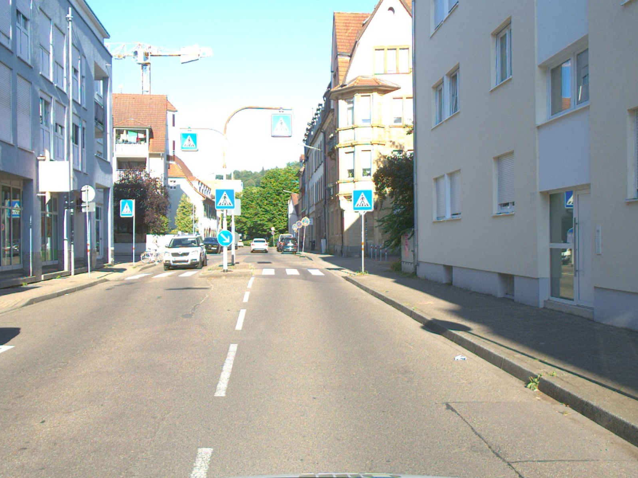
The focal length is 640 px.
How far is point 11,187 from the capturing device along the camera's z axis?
2395 centimetres

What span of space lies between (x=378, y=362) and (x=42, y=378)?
3.85 m

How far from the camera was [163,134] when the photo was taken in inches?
2580

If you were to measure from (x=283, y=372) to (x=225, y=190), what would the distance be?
18.0m

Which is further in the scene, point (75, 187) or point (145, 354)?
point (75, 187)

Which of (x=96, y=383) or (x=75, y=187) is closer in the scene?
(x=96, y=383)

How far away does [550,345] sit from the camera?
27.6ft

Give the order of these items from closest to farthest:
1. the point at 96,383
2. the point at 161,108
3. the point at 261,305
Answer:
the point at 96,383 → the point at 261,305 → the point at 161,108

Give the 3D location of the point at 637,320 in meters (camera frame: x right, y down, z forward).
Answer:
(4.64, 1.13, 9.42)

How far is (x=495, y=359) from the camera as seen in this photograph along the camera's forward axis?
8.05 metres

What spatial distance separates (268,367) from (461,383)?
2.18 metres

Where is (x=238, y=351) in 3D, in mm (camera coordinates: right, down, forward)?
(-1061, 1417, 8501)

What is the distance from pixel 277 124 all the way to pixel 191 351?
17.3m

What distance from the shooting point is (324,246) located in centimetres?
5737

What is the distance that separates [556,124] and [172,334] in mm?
7679

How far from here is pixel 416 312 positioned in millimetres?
12396

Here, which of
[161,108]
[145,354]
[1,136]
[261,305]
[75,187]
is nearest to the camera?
[145,354]

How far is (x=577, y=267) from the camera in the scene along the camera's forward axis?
1145cm

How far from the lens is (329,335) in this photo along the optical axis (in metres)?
10.1

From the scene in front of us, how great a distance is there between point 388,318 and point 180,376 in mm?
6016

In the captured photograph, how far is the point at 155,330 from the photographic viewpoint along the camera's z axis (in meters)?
10.5

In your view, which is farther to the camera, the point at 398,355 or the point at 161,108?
the point at 161,108

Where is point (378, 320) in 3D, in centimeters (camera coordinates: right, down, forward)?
(110, 144, 1194)
